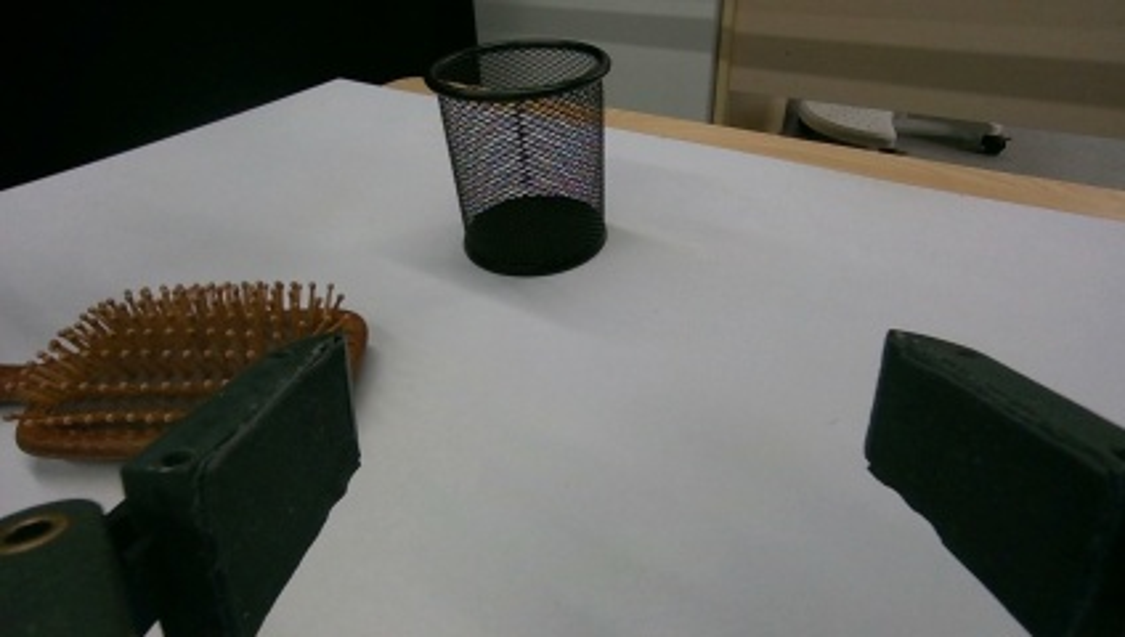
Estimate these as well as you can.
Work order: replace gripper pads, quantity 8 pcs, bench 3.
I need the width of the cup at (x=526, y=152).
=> 7.6 cm
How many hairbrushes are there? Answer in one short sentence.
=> There is one hairbrush.
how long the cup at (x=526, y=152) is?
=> 12.6 cm
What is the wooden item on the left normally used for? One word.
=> Grooming
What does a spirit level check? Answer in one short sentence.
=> It checks whether a surface is level or plumb.
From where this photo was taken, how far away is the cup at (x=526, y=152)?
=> 26.5 cm
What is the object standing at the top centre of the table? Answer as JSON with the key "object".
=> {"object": "black mesh pen holder"}
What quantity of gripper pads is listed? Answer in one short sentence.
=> The listed quantity is 8 pcs.
